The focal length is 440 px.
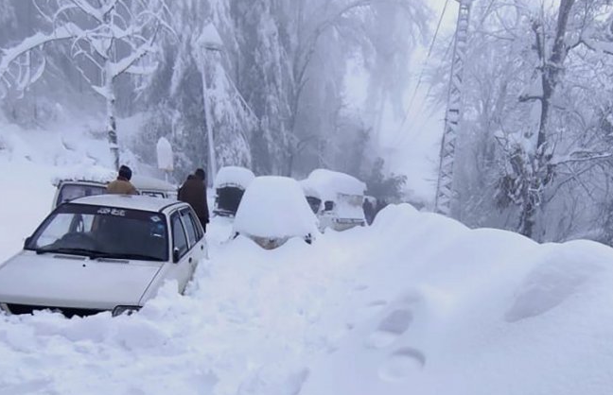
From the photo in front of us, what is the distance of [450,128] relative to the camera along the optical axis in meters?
10.6

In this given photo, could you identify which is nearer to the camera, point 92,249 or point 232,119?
point 92,249

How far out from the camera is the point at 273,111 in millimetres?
26559

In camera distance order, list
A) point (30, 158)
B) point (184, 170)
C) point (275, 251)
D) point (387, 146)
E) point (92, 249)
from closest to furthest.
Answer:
1. point (92, 249)
2. point (275, 251)
3. point (30, 158)
4. point (184, 170)
5. point (387, 146)

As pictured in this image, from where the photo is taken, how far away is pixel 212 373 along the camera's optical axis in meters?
3.25

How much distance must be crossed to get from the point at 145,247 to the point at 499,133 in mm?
14956

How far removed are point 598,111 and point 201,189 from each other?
13423 mm

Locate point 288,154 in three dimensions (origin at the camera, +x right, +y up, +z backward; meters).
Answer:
(-1.18, 2.74, -28.15)

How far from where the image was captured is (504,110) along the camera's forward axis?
71.1 feet

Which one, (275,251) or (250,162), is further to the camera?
(250,162)

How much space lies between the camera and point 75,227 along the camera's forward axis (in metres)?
4.86

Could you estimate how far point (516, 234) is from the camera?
461cm

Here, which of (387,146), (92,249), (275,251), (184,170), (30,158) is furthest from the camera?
(387,146)

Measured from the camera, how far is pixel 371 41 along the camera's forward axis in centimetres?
3314

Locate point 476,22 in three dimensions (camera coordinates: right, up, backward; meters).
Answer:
(8.11, 8.38, -21.06)

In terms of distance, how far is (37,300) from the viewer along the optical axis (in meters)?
3.64

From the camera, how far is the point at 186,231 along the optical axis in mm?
5684

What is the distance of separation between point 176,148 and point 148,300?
2086 centimetres

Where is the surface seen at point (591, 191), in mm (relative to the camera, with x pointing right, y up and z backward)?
(10922, 237, -16908)

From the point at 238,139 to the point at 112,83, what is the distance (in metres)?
10.5

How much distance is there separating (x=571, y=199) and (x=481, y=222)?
4451mm

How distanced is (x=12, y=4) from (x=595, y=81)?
31.8m
